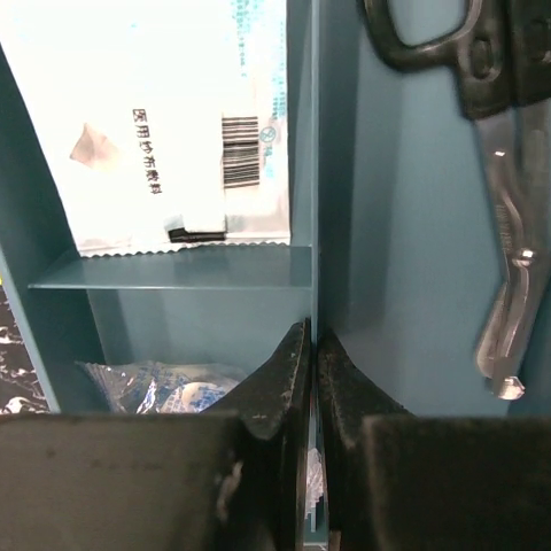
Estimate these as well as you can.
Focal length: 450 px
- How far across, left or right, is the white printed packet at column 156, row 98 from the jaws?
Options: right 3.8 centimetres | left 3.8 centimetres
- left 3.8 centimetres
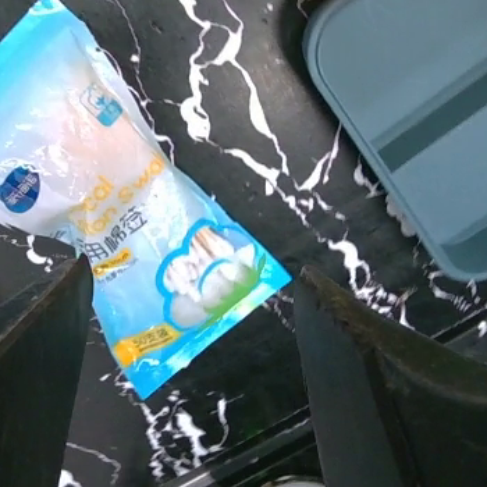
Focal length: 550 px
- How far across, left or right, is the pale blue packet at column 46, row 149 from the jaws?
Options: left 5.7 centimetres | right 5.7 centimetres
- left 5.7 centimetres
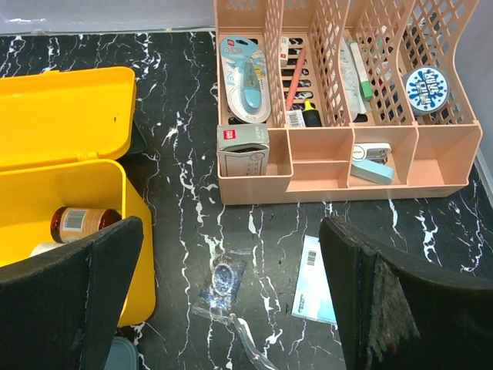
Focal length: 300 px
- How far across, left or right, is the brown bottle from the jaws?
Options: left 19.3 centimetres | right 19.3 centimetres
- left 19.3 centimetres
